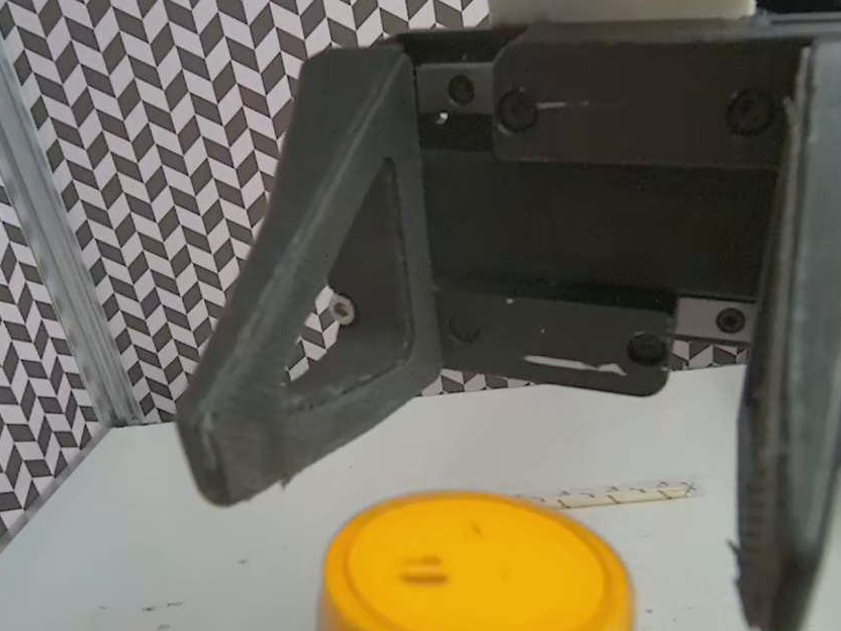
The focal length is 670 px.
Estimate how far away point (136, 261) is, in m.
0.719
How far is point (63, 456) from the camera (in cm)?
69.6
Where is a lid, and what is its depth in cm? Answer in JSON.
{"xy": [479, 594], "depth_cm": 6.6}
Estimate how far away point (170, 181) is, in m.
0.682
